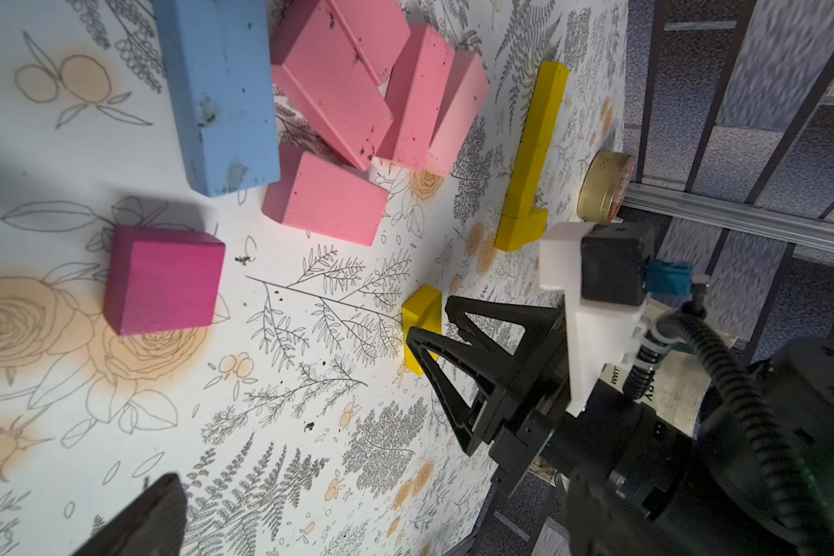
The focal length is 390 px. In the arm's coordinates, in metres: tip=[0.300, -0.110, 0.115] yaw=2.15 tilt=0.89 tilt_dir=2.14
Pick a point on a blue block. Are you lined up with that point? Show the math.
Blue block: at (209, 2)
Going straight down, the gripper lands at: (175, 332)
Offset right in the image ≈ 0.024 m
Offset up in the image ≈ 0.100 m
Image right, in the arm's axes = (cos(yaw), sin(yaw)) = (cos(2.15), sin(2.15)) = (-0.547, 0.837)
Image up, in the arm's axes = (-sin(yaw), cos(yaw)) = (-0.837, -0.547)
Move = offset right × image right + offset up × image up = 0.024 × (-0.547, 0.837) + 0.100 × (-0.837, -0.547) = (-0.097, -0.035) m
New position = tip + move = (0.300, -0.110) + (-0.097, -0.035) = (0.203, -0.145) m
Length of the move = √((-0.097)² + (-0.035)²) = 0.103 m
Lined up (within 0.02 m)? 0.103 ≥ 0.02, so no
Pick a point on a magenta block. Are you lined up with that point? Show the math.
Magenta block: at (166, 264)
Going straight down, the gripper lands at: (175, 332)
Offset right in the image ≈ -0.003 m
Offset up in the image ≈ 0.034 m
Image right, in the arm's axes = (cos(yaw), sin(yaw)) = (cos(2.15), sin(2.15)) = (-0.547, 0.837)
Image up, in the arm's axes = (-sin(yaw), cos(yaw)) = (-0.837, -0.547)
Move = offset right × image right + offset up × image up = -0.003 × (-0.547, 0.837) + 0.034 × (-0.837, -0.547) = (-0.027, -0.021) m
New position = tip + move = (0.300, -0.110) + (-0.027, -0.021) = (0.273, -0.131) m
Length of the move = √((-0.027)² + (-0.021)²) = 0.034 m
Lined up (within 0.02 m)? 0.034 ≥ 0.02, so no
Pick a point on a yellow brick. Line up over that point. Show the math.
Yellow brick: at (424, 305)
Going straight down, the gripper lands at: (175, 332)
Offset right in the image ≈ 0.157 m
Offset up in the image ≈ -0.060 m (as if seen from straight overhead; perspective puts the point's pixel above the landing spot)
Image right, in the arm's axes = (cos(yaw), sin(yaw)) = (cos(2.15), sin(2.15)) = (-0.547, 0.837)
Image up, in the arm's axes = (-sin(yaw), cos(yaw)) = (-0.837, -0.547)
Move = offset right × image right + offset up × image up = 0.157 × (-0.547, 0.837) + (-0.060) × (-0.837, -0.547) = (-0.036, 0.164) m
New position = tip + move = (0.300, -0.110) + (-0.036, 0.164) = (0.264, 0.054) m
Length of the move = √((-0.036)² + 0.164²) = 0.168 m
Already lined up (within 0.02 m)? 0.168 ≥ 0.02, so no
